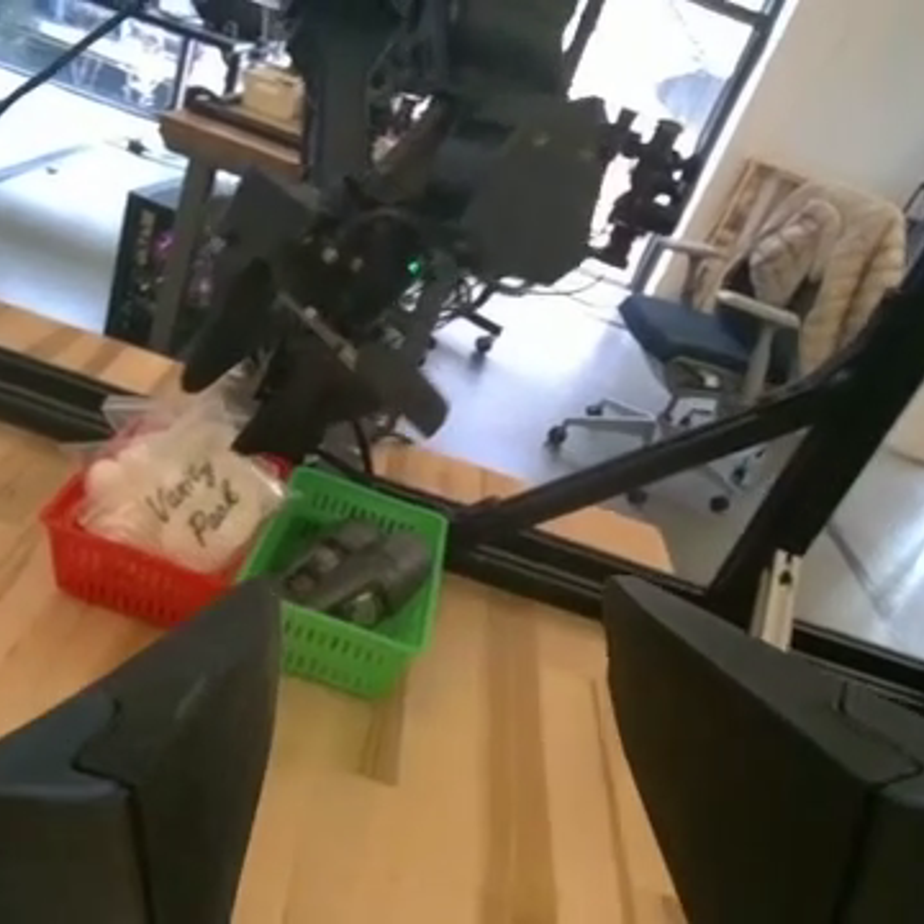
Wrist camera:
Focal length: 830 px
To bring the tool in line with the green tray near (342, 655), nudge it left.
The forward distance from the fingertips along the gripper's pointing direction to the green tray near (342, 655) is 12.4 in.
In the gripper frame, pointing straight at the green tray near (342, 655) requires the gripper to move down.
